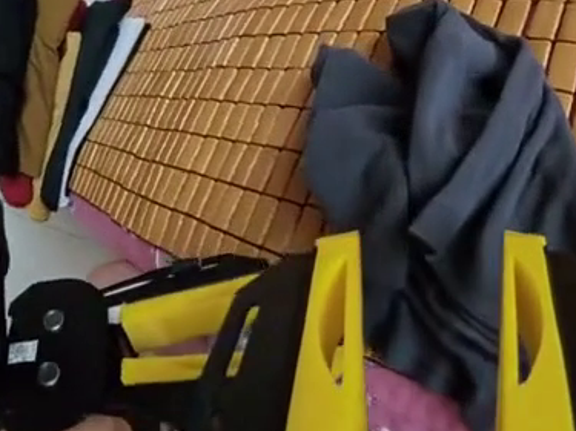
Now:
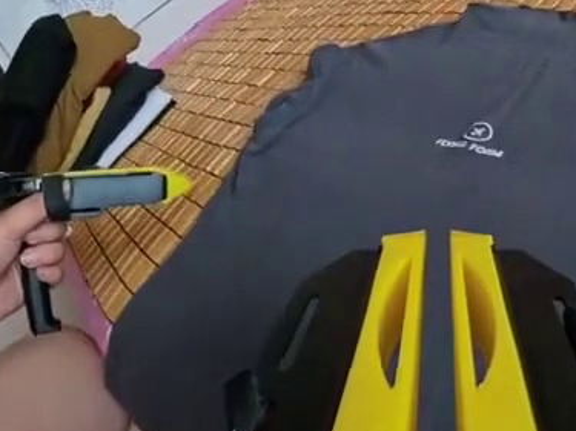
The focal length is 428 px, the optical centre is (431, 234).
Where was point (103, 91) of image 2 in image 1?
[74, 35]
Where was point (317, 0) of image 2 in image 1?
out of view
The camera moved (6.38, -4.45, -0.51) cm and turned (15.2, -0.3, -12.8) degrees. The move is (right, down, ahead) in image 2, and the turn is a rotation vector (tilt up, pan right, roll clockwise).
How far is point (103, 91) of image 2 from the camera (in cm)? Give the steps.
In image 1: (74, 35)
Lens distortion: too large to triangulate
Depth by eye ≈ 55.7 cm
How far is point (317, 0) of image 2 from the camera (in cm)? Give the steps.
In image 1: out of view, so can't triangulate
Depth by eye ≈ 78.5 cm
